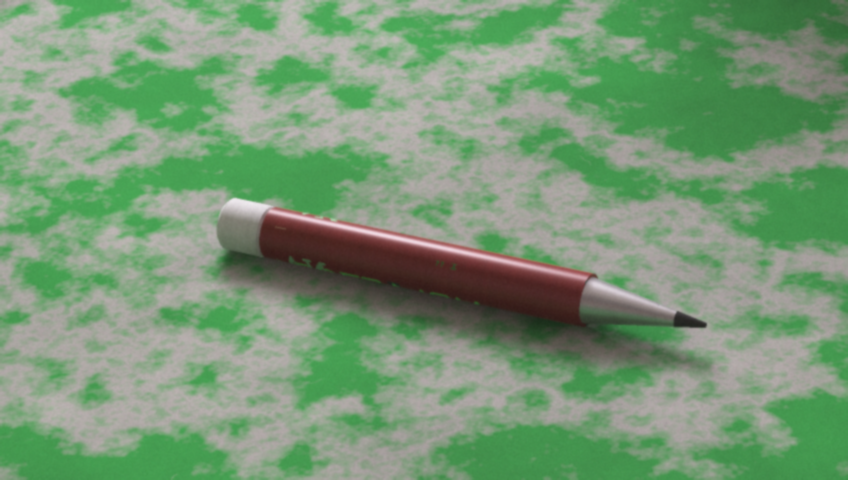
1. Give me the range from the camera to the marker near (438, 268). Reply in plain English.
About 24.6 inches from the camera.
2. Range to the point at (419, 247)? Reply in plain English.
It's 24.7 inches away.
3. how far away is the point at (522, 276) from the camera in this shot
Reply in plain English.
24.2 inches.
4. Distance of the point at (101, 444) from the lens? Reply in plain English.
Looks like 23.0 inches.
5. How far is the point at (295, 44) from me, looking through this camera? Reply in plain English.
29.9 inches, roughly.
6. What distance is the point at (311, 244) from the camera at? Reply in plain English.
Somewhere near 25.1 inches.
